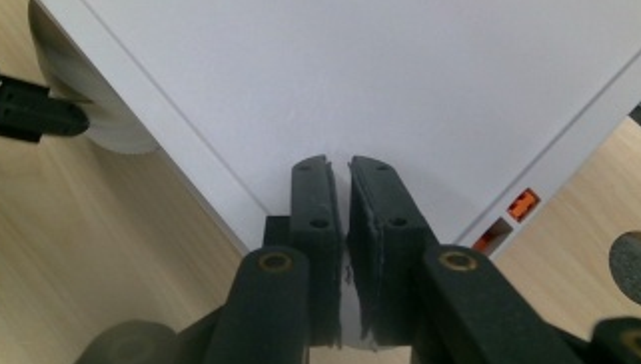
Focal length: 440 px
Query: What's the distance from my viewpoint to the point at column 132, row 315? Use cm. Digits only.
Result: 26.1
Query: what depth is the point at column 404, row 107 at
Use cm. Digits only.
Result: 12.5
Query: Report the depth value at the point at column 78, row 337. Use cm. Digits only.
Result: 25.4
Query: The point at column 64, row 101 — depth? Use cm. Digits only.
Result: 18.5
